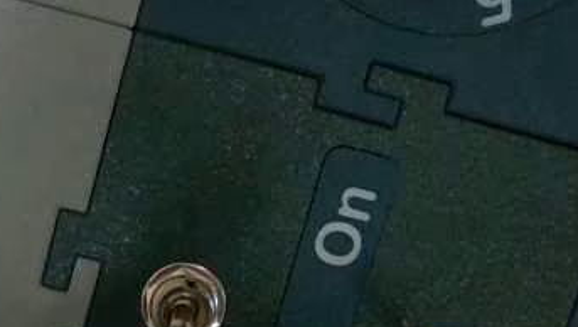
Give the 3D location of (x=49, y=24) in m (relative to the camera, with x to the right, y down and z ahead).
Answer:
(-0.046, -0.027, 0.138)

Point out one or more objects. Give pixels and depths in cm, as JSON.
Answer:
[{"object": "matte teal panel", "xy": [283, 105], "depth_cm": 14.7}, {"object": "top switch", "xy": [186, 309], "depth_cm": 14.2}]

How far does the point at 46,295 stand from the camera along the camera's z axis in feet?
0.456

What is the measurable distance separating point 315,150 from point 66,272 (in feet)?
0.179

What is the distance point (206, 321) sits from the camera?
14.3cm

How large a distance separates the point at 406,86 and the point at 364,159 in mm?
16

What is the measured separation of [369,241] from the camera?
0.151m

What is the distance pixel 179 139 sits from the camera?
0.471ft

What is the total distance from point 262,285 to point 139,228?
0.089 feet

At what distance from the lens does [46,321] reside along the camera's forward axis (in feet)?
0.456

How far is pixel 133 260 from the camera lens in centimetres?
14.2

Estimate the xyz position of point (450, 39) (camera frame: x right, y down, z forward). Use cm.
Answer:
(2.9, -2.3, 15.3)

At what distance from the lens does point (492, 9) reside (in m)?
0.154

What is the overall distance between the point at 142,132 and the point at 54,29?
1.03 inches

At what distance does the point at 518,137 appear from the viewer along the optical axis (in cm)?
15.6
